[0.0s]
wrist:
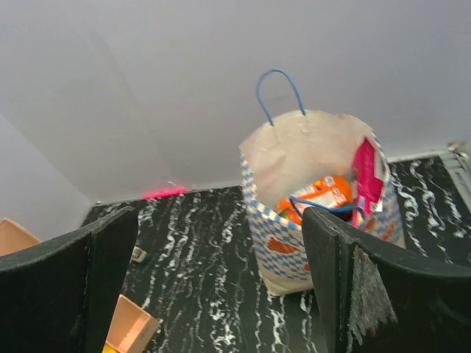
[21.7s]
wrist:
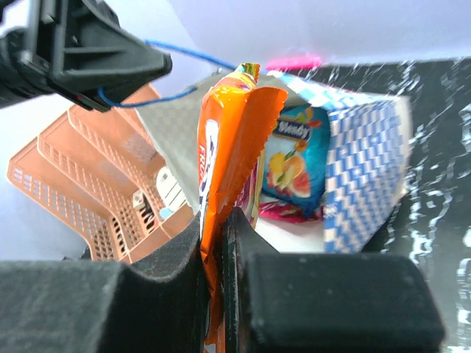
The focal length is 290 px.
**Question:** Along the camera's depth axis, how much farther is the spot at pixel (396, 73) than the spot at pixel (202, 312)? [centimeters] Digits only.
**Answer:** 49.4

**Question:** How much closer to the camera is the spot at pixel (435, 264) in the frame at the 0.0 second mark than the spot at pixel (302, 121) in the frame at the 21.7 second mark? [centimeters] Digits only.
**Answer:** 37.3

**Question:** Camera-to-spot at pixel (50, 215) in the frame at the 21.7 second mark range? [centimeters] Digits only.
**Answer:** 71.9

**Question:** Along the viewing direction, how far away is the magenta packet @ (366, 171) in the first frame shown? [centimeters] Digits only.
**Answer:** 47.1

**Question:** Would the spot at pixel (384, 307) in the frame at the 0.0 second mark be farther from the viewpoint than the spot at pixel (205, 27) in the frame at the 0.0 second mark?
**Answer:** no

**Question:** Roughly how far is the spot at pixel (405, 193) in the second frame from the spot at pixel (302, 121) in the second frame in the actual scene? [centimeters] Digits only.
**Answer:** 19.5

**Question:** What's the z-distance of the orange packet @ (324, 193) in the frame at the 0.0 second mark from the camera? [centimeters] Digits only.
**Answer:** 57.7

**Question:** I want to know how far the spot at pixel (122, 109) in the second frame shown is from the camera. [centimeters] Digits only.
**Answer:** 60.9

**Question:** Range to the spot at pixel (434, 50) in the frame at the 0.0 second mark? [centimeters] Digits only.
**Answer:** 57.5

